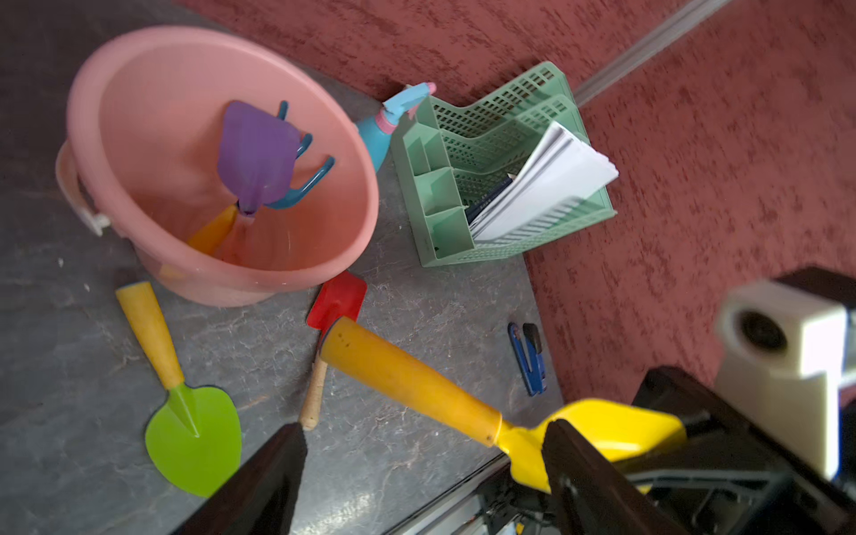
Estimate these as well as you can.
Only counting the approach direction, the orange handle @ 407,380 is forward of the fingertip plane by 2 in.
